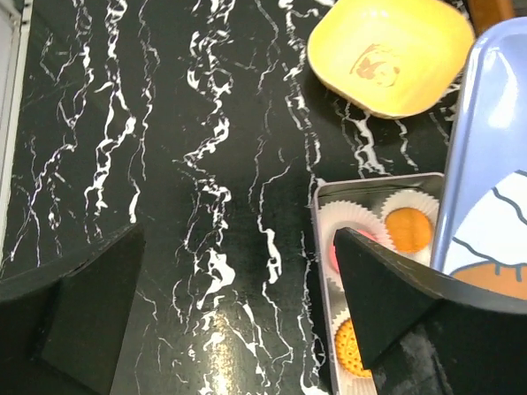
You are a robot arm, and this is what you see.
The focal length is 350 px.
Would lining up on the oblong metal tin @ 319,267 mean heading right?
yes

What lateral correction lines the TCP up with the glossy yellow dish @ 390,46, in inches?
right by 6.3 inches

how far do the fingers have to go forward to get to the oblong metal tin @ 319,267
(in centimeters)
6.4 centimeters

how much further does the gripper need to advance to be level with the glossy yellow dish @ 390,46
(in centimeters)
28.6 centimeters

